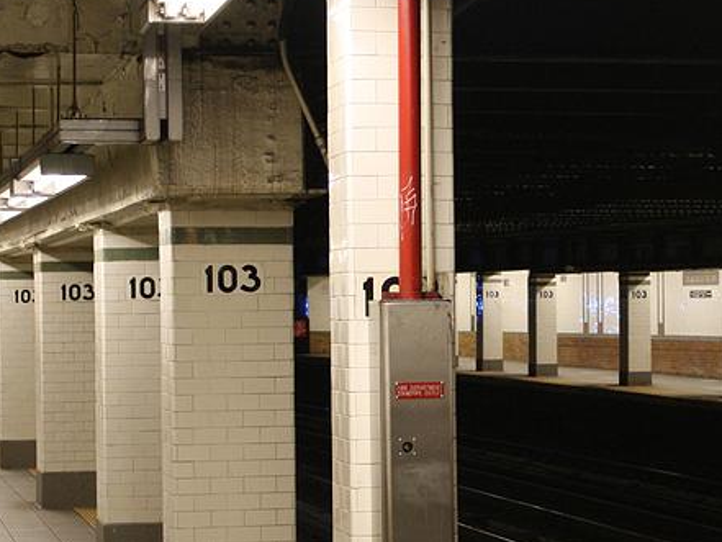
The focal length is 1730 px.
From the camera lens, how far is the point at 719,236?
27.7 meters

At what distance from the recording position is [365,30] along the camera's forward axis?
7474mm

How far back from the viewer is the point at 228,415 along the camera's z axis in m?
11.2

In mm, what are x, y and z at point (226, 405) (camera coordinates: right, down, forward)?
(-862, 864, 11186)

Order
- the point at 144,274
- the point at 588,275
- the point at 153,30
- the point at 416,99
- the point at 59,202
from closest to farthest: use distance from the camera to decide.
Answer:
the point at 416,99 → the point at 153,30 → the point at 144,274 → the point at 59,202 → the point at 588,275

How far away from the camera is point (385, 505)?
7303 mm

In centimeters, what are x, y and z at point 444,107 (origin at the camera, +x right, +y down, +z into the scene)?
(36, -71, 751)

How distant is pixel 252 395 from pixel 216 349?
376mm

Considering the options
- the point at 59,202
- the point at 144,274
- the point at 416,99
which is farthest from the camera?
the point at 59,202

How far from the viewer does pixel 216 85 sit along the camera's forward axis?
10983 mm

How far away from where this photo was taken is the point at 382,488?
737 centimetres

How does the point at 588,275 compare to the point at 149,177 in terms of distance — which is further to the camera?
the point at 588,275

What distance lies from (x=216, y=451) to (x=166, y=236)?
1426 mm

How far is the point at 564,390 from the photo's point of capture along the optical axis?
39962 mm

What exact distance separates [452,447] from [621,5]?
5296 mm

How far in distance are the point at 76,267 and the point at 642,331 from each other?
934 inches

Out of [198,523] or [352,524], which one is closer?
[352,524]

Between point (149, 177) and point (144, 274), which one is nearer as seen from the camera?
point (149, 177)

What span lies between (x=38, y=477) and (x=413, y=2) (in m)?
13.1

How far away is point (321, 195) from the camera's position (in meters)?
11.0

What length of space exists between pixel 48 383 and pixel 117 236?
5.05 meters

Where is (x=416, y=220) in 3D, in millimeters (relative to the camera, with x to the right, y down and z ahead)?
(236, -215, 7331)

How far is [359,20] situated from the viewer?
7.47 meters
